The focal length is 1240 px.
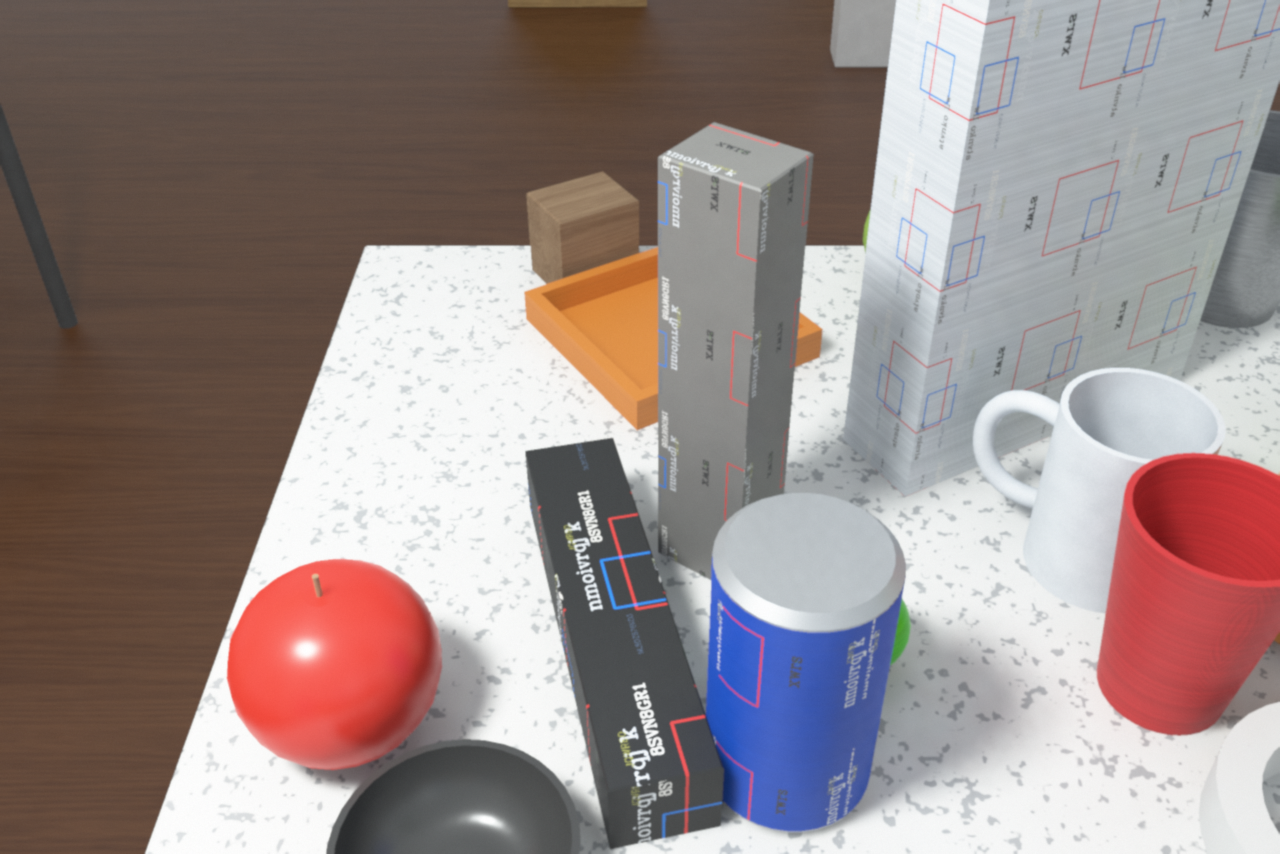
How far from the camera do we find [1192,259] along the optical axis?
2.072 feet

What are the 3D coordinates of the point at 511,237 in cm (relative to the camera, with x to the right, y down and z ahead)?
(-22.4, -33.0, 215.6)

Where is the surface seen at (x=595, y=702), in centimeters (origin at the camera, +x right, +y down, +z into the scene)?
(-1.7, 10.6, 47.7)

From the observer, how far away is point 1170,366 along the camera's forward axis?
2.232 ft

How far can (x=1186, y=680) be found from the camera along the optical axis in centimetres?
48.2

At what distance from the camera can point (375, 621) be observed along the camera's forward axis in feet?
1.531

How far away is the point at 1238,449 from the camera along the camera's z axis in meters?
0.650

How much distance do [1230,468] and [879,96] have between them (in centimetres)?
223.4

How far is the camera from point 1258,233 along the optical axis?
2.259 ft

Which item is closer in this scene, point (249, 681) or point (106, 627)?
point (249, 681)

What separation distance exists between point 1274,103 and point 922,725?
2.487m

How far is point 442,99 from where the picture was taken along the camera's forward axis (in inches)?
102.42

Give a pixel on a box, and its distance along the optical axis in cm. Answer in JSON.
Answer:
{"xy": [622, 649], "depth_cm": 49.8}

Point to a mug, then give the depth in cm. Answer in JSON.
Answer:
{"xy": [1091, 469], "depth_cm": 52.2}

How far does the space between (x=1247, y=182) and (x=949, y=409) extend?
231mm

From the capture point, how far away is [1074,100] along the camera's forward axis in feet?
1.704

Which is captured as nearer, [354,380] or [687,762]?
[687,762]

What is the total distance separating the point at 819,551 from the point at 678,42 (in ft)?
8.462
